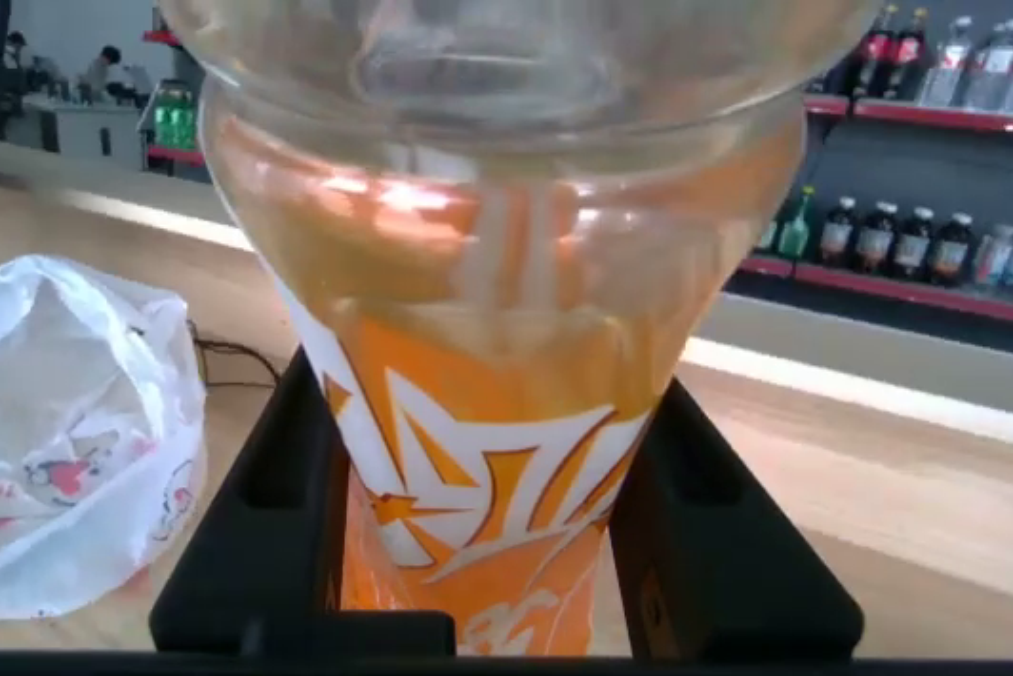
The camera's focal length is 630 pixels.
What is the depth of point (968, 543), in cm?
45.4
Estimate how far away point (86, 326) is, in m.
0.549
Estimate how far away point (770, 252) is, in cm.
170.8
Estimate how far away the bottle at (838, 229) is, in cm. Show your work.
Real size ≈ 18.6 cm
Endpoints: (829, 264), (848, 196)
Size in the image = sqrt((848 - 829)^2 + (264 - 196)^2) = 71 px
Depth = focal length * real size / size in the image = 630 * 18.6 / 71 = 165.0 cm
